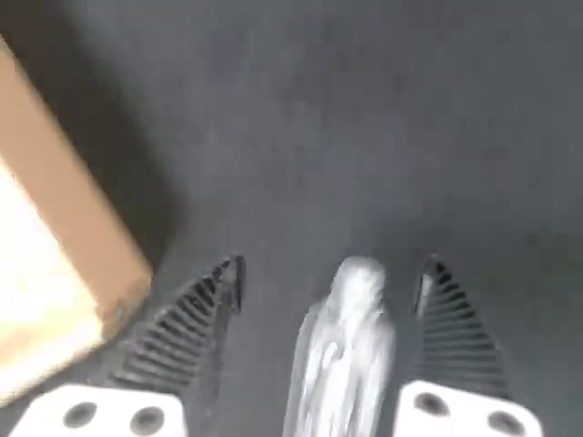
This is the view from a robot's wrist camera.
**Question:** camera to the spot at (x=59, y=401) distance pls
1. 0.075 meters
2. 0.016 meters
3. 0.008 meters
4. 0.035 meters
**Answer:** 1.

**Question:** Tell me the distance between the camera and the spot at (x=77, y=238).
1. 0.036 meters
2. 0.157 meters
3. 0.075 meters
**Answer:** 2.

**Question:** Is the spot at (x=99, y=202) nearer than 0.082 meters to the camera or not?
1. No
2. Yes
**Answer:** 1.

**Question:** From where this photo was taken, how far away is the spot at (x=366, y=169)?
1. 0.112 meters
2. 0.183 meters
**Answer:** 2.

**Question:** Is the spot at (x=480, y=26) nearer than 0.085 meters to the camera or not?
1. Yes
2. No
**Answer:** 2.

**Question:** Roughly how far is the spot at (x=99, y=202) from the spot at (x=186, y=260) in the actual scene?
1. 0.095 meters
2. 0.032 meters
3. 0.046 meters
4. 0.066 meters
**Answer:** 3.

